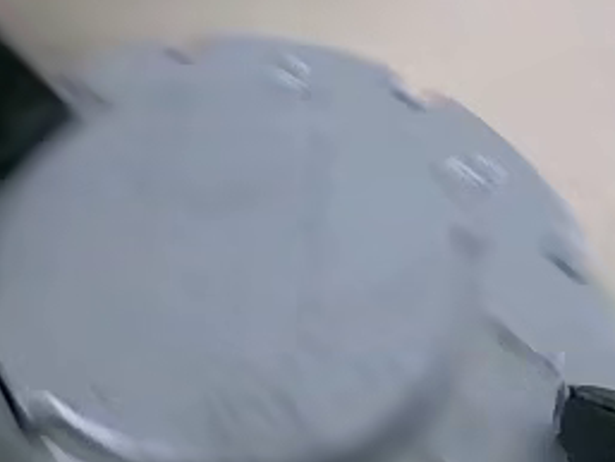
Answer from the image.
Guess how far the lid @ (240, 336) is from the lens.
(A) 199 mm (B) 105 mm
B
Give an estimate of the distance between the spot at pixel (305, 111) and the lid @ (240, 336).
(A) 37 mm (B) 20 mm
A
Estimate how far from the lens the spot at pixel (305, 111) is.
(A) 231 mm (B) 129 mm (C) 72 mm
B
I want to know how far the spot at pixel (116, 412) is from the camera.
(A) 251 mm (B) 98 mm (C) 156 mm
B
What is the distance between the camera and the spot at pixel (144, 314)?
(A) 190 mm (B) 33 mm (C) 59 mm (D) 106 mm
D
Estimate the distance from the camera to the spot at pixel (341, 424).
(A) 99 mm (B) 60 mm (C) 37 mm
A
